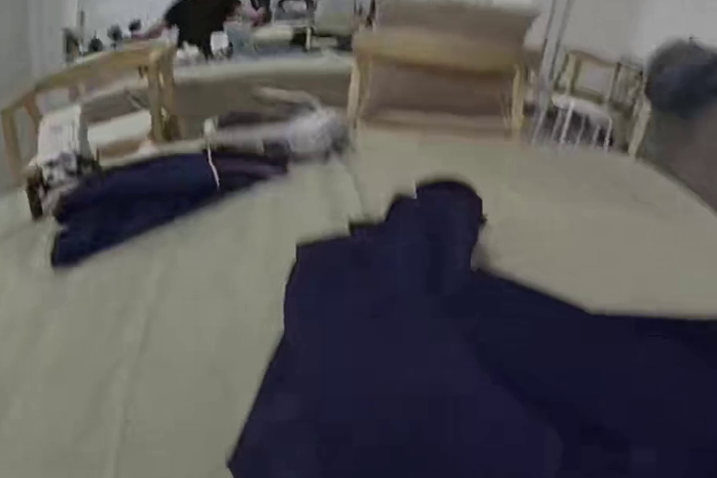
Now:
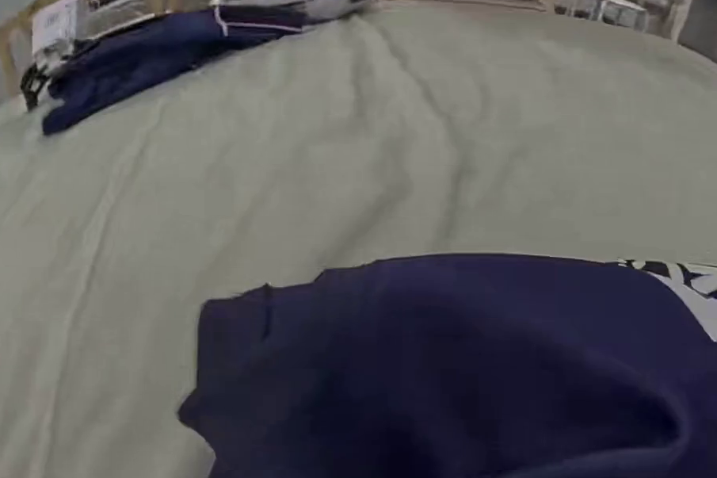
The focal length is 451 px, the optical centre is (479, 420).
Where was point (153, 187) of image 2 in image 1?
[164, 358]
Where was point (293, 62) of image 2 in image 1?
[277, 207]
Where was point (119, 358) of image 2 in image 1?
out of view
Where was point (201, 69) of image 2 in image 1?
[194, 212]
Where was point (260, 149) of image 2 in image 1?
[253, 329]
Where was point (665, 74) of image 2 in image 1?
[615, 204]
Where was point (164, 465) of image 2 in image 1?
out of view
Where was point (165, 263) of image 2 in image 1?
[184, 444]
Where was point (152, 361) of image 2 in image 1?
out of view
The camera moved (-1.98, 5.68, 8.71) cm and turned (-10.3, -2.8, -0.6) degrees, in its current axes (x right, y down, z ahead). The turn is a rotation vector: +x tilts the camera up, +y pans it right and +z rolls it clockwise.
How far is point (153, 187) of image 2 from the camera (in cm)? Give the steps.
In image 1: (164, 358)
Lens distortion: too large to triangulate
Estimated depth ≈ 25.5 cm
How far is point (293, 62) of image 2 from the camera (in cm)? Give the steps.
In image 1: (277, 207)
Lens distortion: too large to triangulate
Estimated depth ≈ 39.4 cm
